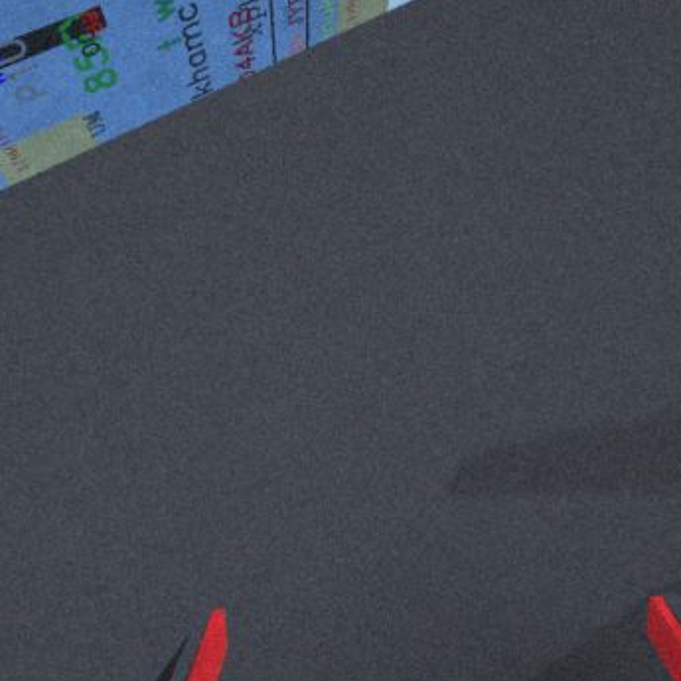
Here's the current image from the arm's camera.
[request] Quick one: depth of the surface at column 630, row 243 (metres)?
[reply] 0.198 m
[request] How far is the surface at column 10, row 547 from me, looking through this camera (metres)?
[reply] 0.159 m
[request] Which one is less deep in the scene, the surface at column 447, row 202 or the surface at column 202, row 439?
[reply] the surface at column 202, row 439
[request] How far away does the surface at column 269, row 636 sit from the point where this was shot (metres)?
[reply] 0.154 m
[request] Which one is less deep in the scene, the surface at column 81, row 172 or the surface at column 437, row 10?
[reply] the surface at column 81, row 172
